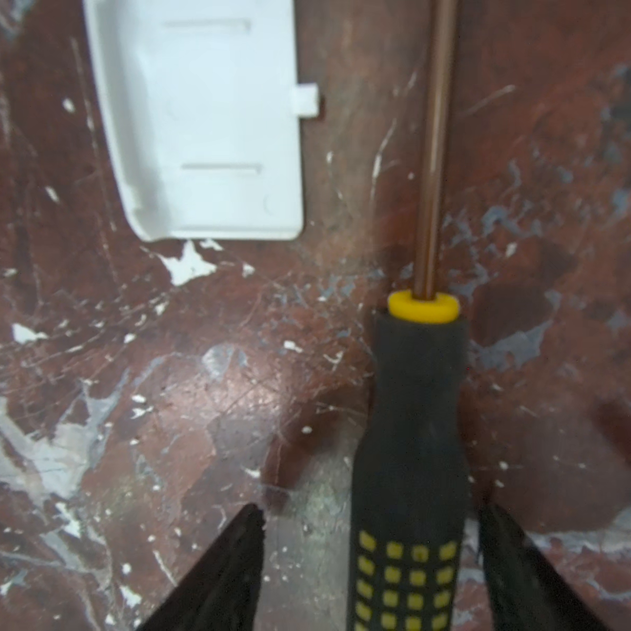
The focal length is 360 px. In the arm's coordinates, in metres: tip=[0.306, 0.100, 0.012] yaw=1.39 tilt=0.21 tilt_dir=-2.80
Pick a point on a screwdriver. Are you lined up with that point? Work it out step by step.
Screwdriver: at (410, 500)
Spot straight below the gripper: (363, 521)
Gap right in the image ≈ 0.012 m
Gap up in the image ≈ 0.024 m
Image right, in the arm's axes = (cos(yaw), sin(yaw)) = (cos(1.39), sin(1.39)) = (0.180, 0.984)
Image up, in the arm's axes = (-sin(yaw), cos(yaw)) = (-0.984, 0.180)
Move = gap right × image right + gap up × image up = 0.012 × (0.180, 0.984) + 0.024 × (-0.984, 0.180) = (-0.021, 0.016) m
Goal = tip + move = (0.306, 0.100) + (-0.021, 0.016) = (0.285, 0.116) m
Length of the move = √((-0.021)² + 0.016²) = 0.026 m
Lined up (within 0.02 m)? 0.026 ≥ 0.02, so no
